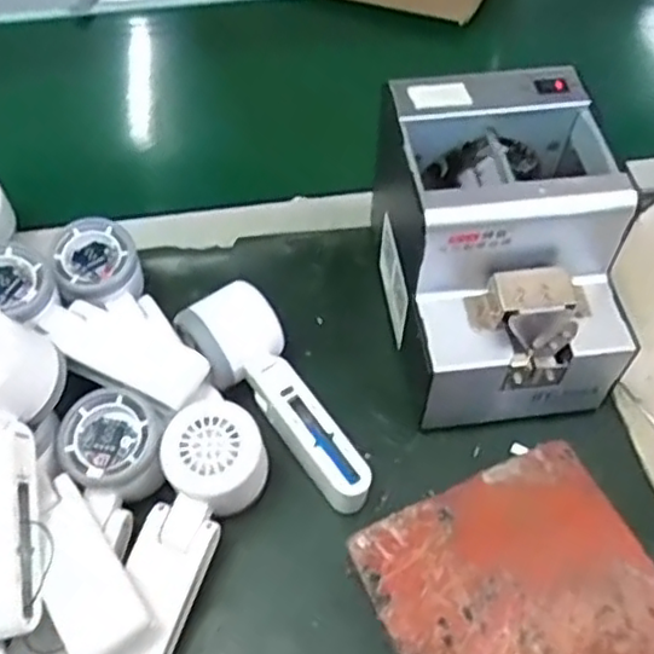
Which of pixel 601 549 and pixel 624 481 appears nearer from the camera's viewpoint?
pixel 601 549

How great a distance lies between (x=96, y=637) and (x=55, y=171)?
669 mm

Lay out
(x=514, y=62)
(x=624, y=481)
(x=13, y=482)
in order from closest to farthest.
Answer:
(x=13, y=482) < (x=624, y=481) < (x=514, y=62)

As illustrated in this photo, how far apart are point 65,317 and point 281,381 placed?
0.481ft

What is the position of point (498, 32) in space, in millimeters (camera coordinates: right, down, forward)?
(229, -394, 990)

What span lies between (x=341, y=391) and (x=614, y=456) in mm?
184

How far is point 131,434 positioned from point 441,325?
19.4 centimetres

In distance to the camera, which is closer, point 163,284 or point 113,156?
point 163,284

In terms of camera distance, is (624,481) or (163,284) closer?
(624,481)

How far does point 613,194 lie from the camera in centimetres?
42.3

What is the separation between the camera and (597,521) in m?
0.421

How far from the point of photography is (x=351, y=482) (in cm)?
43.6

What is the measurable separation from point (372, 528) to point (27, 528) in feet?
0.595

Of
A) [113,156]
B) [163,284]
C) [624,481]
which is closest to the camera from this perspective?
[624,481]

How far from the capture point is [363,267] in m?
0.574

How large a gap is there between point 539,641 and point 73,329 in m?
0.327

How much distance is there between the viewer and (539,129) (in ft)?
1.559

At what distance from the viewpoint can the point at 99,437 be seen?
439mm

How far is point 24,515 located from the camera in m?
0.384

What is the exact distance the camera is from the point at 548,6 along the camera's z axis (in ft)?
3.032

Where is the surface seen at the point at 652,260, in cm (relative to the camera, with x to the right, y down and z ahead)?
(24.5, -5.0, 56.3)

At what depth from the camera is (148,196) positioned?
0.936 m

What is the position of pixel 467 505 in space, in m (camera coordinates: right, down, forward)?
(0.079, 0.101, 0.426)
